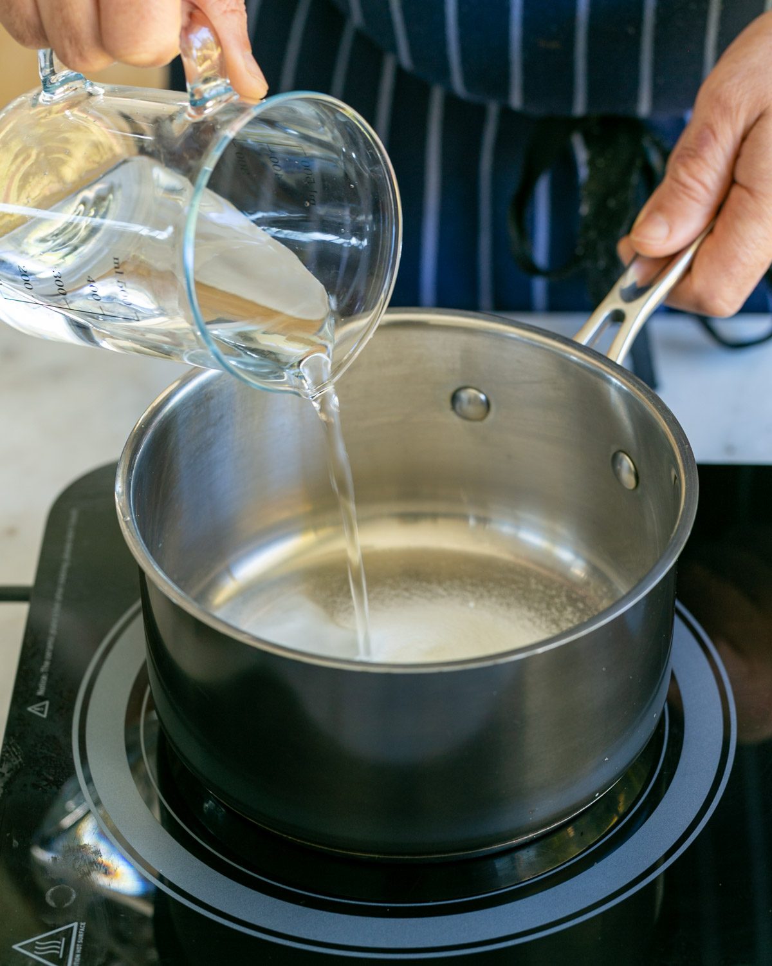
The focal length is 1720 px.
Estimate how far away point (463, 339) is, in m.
0.598
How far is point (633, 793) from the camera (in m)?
0.514
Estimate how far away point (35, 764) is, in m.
0.524
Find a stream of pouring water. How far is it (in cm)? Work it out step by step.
Pixel: (341, 489)
Edge pixels: (318, 353), (370, 657)
Apparent size = √((370 - 318)² + (657 - 353)²) = 308 px
Physical size ≈ 10.2 cm
Distance from the camera = focal length × physical size / apparent size = 1720 × 10.2 / 308 = 57.0 cm
